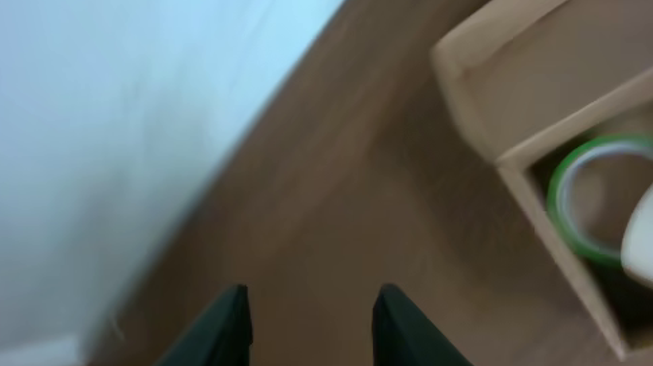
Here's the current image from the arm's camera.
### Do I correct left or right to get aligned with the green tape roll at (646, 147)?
Right for the green tape roll at (646, 147).

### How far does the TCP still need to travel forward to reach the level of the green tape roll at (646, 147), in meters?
0.196 meters in the pointing direction.

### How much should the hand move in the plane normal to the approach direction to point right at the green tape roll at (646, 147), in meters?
The gripper should go 0.222 meters right and 0.054 meters down.

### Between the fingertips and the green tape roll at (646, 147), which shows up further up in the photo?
The green tape roll at (646, 147) is further up in the photo.

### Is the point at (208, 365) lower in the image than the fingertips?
Yes.

